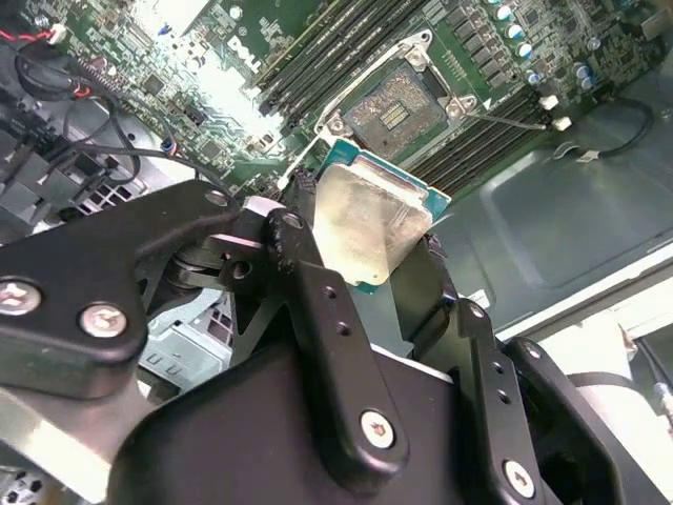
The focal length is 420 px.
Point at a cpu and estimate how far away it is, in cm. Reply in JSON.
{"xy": [367, 223], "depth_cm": 14.4}
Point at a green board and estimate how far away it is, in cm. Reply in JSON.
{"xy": [244, 75], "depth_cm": 28.9}
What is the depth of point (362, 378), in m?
0.069
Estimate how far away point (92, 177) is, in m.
0.269
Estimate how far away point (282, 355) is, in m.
0.076
